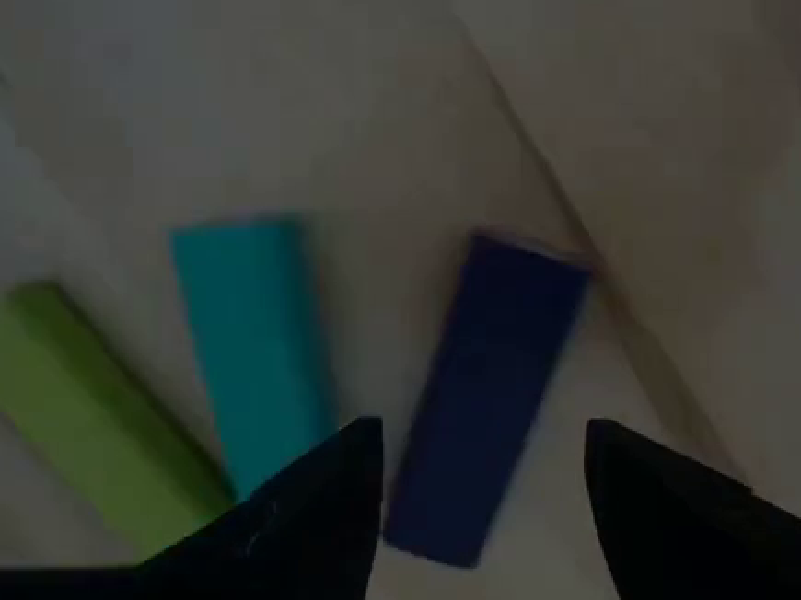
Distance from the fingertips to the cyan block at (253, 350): 5cm.
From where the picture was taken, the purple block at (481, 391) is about 12cm away.
